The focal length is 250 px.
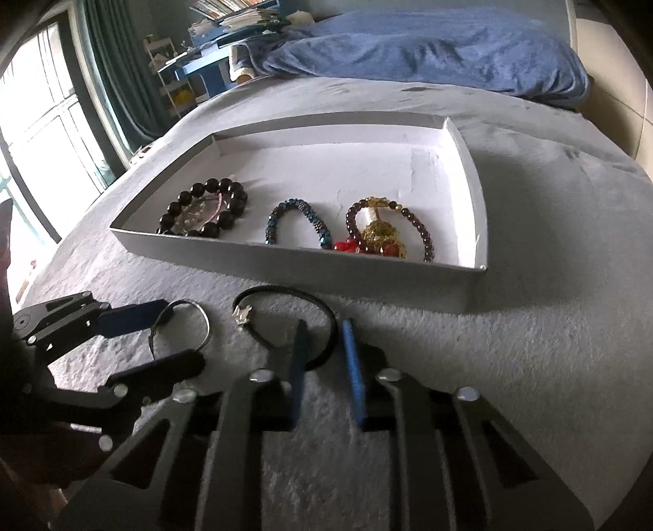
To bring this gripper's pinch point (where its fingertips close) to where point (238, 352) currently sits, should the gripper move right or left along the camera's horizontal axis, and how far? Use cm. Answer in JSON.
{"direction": "left", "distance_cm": 4.4}

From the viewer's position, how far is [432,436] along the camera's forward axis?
50 mm

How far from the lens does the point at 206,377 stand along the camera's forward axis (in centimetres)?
11.0

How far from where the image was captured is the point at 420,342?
10.6 centimetres

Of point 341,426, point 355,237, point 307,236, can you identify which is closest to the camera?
point 341,426

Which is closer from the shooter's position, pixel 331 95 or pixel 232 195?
pixel 232 195

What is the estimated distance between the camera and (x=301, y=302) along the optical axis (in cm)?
13.3

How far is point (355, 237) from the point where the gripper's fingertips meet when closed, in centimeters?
5.6

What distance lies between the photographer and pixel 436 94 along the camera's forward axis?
39.9 centimetres

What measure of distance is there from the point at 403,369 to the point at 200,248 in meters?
0.12

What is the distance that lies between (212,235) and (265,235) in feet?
0.14

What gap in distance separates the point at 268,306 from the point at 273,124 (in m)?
0.22

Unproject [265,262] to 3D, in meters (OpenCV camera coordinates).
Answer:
(-0.029, -0.003, 0.123)

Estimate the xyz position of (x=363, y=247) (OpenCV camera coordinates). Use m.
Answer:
(0.022, -0.011, 0.135)

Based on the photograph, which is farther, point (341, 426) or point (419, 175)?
point (419, 175)

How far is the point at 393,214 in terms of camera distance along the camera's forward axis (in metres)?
0.16

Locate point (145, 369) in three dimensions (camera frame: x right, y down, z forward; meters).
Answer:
(-0.082, 0.047, 0.088)

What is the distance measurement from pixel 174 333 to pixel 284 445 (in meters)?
0.10

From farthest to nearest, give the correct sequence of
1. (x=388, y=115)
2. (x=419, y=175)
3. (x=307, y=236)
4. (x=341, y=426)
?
(x=388, y=115) → (x=419, y=175) → (x=307, y=236) → (x=341, y=426)

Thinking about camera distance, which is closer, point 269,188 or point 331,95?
point 269,188

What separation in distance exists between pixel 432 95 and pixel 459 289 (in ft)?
1.65

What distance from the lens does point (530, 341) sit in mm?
90

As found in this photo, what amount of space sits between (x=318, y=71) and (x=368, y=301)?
3.098 feet

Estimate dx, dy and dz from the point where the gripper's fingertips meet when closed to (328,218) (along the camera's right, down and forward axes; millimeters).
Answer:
(3, -70, 41)

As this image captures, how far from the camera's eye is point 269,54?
717 millimetres

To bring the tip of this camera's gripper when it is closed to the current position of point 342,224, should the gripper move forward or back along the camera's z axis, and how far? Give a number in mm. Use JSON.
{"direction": "forward", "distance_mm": 35}

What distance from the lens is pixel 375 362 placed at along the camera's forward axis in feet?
0.28
